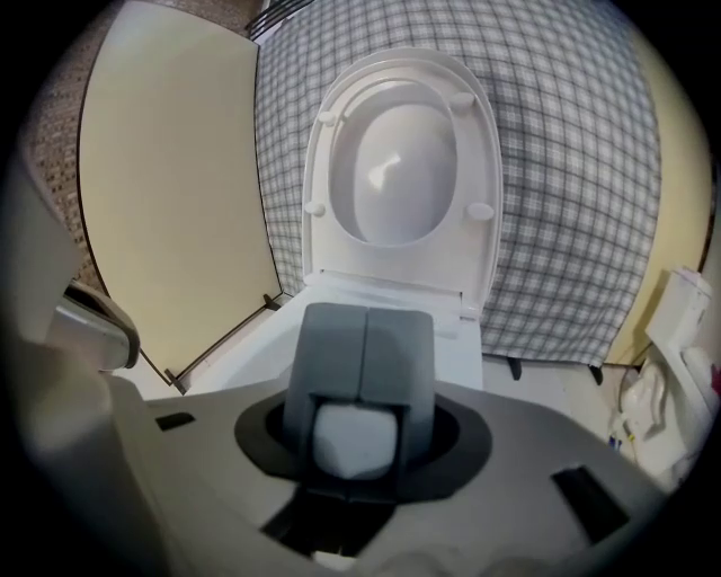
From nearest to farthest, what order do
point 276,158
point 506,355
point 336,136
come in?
point 336,136 < point 506,355 < point 276,158

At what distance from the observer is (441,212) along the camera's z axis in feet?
0.897

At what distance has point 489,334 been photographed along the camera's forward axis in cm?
56.8

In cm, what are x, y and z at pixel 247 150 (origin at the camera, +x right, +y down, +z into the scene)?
(-63.9, -75.5, 68.0)

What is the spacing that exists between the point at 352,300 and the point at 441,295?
164mm

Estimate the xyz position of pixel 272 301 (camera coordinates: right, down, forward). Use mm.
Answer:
(-593, 97, 1032)

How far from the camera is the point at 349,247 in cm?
32.3

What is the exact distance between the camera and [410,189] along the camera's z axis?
0.954ft

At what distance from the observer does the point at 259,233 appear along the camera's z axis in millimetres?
913

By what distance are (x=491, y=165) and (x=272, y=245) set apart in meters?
1.109

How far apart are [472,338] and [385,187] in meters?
0.314

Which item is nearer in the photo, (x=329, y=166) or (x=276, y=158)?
(x=329, y=166)

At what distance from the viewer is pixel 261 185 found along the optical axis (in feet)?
2.683

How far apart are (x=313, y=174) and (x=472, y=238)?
32.2 cm

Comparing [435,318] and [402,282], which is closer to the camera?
[435,318]

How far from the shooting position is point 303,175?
62.8cm

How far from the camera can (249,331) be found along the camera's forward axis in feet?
2.749

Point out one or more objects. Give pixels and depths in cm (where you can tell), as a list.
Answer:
- cream panel (170, 191)
- white oval toilet lid (400, 169): 28.5 cm
